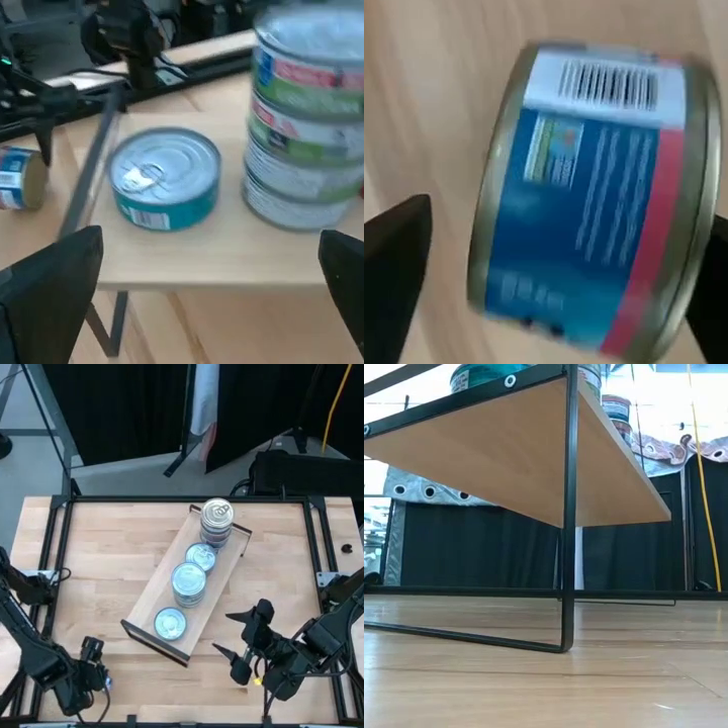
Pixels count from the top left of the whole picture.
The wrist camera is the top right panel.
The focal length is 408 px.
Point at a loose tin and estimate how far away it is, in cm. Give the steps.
Position in the image: (592, 201)
Opposite edges: (484, 174), (711, 224)
Apparent size = sqrt((711 - 484)^2 + (224 - 174)^2) = 232 px
Real size: about 3.9 cm
Distance from the camera = focal length * real size / apparent size = 408 * 3.9 / 232 = 6.9 cm
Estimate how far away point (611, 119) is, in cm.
6.9
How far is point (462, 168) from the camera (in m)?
0.170
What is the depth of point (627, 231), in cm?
6.7
